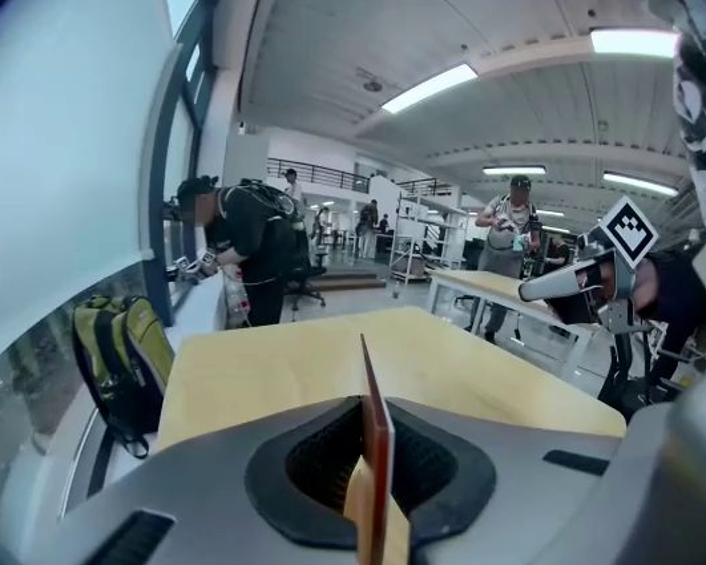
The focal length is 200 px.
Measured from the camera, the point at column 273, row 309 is 137.2 centimetres away.
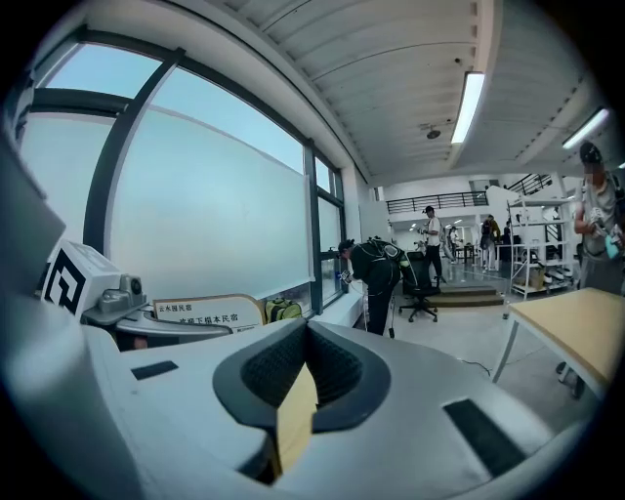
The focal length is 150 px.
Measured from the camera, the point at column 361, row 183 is 275.4 centimetres away.
